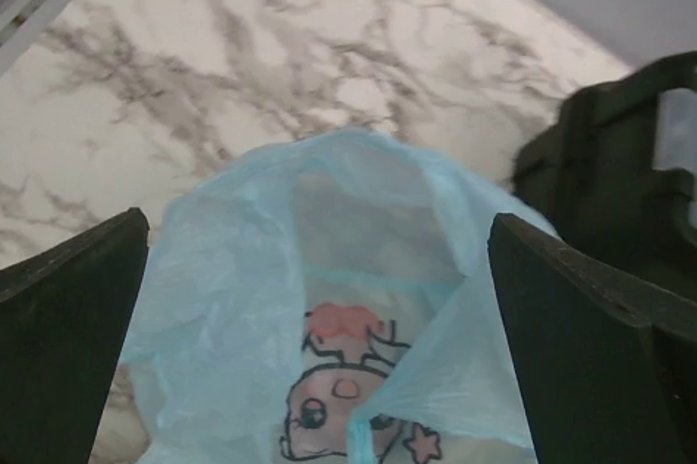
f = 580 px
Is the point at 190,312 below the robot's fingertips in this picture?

Yes

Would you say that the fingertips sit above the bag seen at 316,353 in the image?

Yes

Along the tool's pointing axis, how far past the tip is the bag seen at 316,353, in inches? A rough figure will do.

3in

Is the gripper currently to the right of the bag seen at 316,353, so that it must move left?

Yes

